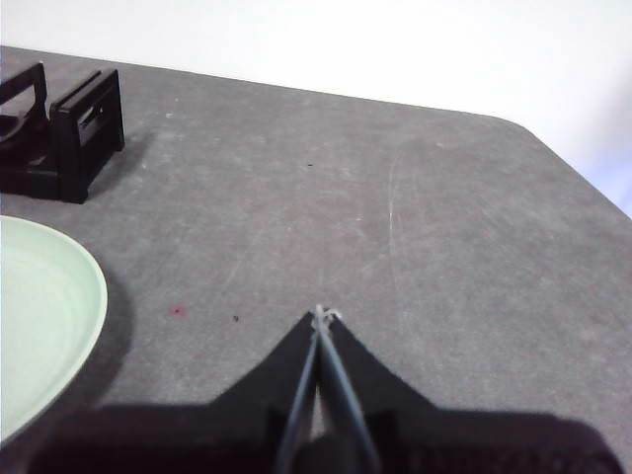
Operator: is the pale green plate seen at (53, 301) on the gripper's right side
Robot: Nope
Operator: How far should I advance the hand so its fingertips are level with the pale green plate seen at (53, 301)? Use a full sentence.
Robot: The pale green plate seen at (53, 301) lies ahead of the gripper tips, along the gripper axis, by 12.3 centimetres.
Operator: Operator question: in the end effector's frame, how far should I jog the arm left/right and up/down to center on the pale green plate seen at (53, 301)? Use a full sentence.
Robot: Aligning the claw with the pale green plate seen at (53, 301) in the gripper's frame takes 16.3 centimetres to the left and 6.3 centimetres down.
